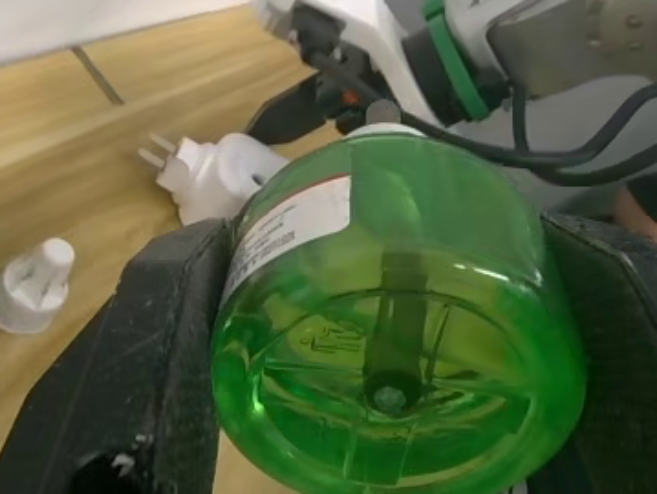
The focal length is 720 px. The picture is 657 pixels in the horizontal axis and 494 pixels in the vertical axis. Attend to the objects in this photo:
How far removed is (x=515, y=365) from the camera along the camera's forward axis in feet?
0.262

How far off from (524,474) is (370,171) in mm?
40

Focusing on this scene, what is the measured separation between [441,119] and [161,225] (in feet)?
0.496

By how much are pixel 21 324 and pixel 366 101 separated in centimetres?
16.4

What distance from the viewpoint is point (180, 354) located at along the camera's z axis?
0.070m

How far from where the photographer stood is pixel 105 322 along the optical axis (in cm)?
7.2

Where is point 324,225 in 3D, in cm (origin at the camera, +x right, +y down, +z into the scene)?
(0.0, -0.2, 8.2)

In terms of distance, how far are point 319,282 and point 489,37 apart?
242 mm

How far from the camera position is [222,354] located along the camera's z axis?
0.275 ft

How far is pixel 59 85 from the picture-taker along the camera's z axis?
1.271 ft

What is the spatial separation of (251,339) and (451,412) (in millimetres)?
25

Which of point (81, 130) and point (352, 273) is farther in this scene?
point (81, 130)

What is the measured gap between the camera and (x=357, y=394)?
0.086 meters

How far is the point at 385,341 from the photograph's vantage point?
80 mm

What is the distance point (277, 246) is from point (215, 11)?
51.3 centimetres

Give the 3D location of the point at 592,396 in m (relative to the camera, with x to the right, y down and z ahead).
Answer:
(0.029, 0.016, 0.081)

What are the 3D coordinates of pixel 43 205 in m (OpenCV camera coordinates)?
(-0.130, -0.019, 0.331)

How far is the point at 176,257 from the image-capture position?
0.083 metres

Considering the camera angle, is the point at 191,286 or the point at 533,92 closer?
the point at 191,286

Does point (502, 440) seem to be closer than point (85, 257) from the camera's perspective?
Yes

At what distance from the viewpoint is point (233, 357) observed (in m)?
0.084
